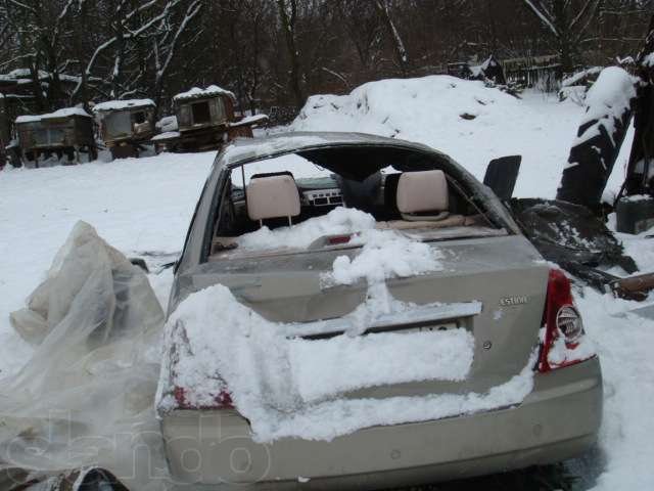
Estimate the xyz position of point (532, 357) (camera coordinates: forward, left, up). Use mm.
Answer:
(2084, -729, -396)

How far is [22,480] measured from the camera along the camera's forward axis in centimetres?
265

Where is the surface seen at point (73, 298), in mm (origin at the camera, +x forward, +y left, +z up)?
(4227, 1824, -378)

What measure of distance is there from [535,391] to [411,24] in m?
28.0

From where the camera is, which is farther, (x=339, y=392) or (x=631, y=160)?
(x=631, y=160)

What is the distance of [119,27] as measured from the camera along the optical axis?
72.5 ft

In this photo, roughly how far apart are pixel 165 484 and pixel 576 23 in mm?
22936

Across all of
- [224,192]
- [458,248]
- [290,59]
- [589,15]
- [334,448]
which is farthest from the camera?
[290,59]

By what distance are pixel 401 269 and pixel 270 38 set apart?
28201mm

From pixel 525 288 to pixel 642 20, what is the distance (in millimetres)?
21160

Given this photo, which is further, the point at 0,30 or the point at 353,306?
the point at 0,30

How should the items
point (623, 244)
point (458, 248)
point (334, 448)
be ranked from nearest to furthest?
point (334, 448), point (458, 248), point (623, 244)

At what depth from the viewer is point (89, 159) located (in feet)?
61.7

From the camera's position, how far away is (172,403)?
2.01 m

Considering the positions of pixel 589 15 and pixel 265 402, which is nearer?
pixel 265 402

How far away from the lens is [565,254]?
5195 mm

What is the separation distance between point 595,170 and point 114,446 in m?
5.63

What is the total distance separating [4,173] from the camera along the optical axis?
1692cm

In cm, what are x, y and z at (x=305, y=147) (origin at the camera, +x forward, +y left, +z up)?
(305, 11, 51)

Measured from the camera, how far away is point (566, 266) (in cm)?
498

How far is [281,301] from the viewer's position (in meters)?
2.07

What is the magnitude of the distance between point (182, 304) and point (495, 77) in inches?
829

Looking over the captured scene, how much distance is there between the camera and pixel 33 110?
22438mm
